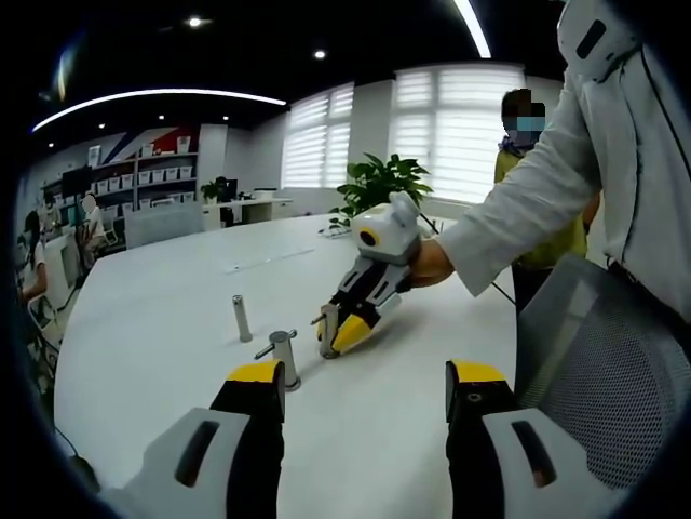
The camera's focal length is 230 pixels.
I want the one farther from the camera, pixel 476,197 or pixel 538,152.
pixel 476,197

Tell me the distance from the viewpoint to pixel 485,189.
2.04m

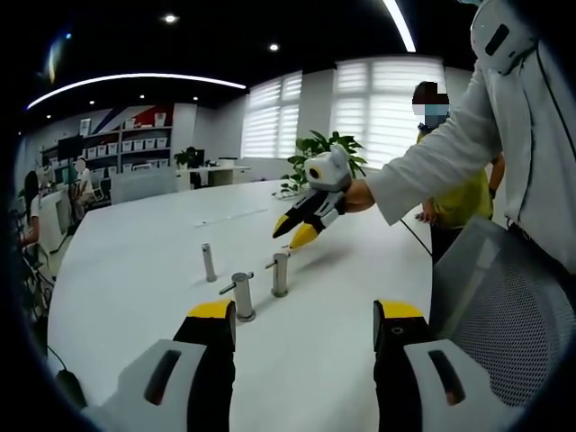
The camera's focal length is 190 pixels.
I want the one farther from the camera, pixel 411,159 or pixel 249,99.
pixel 249,99

Tell me the distance from the viewpoint to pixel 389,78.
1.88m

